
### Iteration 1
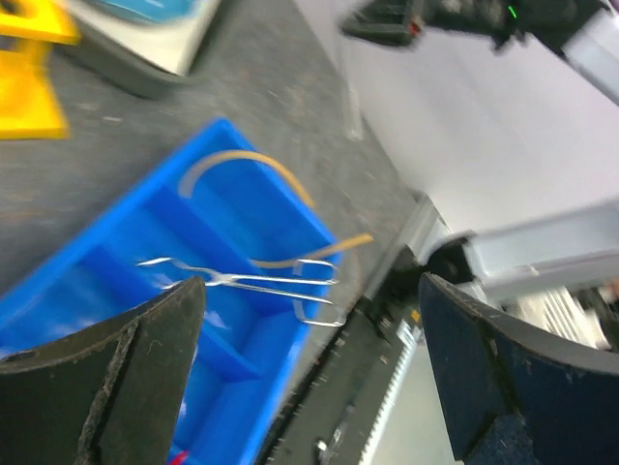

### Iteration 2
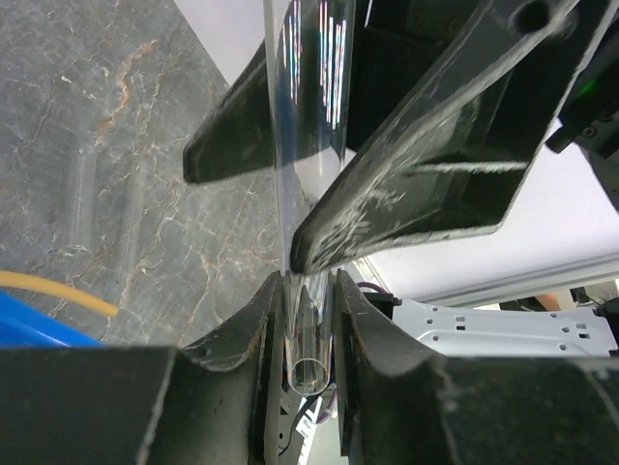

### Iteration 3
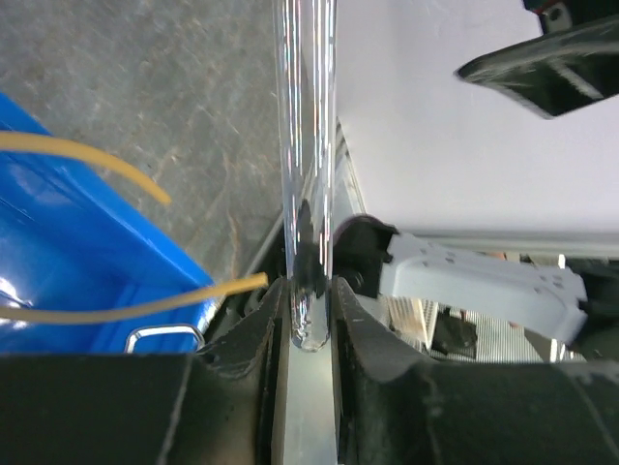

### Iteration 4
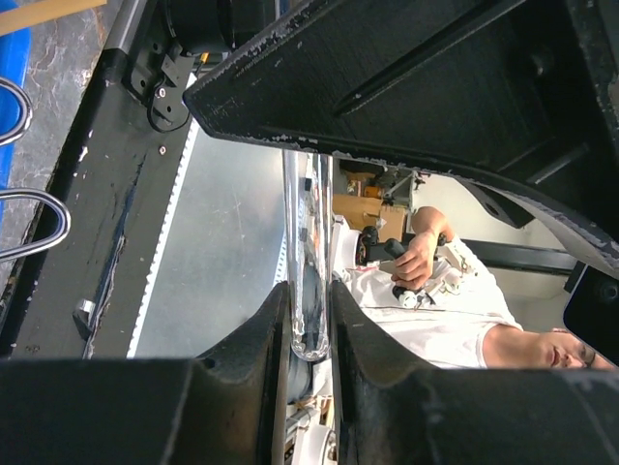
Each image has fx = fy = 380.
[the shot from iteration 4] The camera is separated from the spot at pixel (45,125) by 26.8 cm.
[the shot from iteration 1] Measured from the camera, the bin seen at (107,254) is 28.6 cm away.
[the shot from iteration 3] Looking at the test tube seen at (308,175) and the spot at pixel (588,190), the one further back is the spot at pixel (588,190).
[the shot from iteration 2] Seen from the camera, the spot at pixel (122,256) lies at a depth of 33.5 cm.
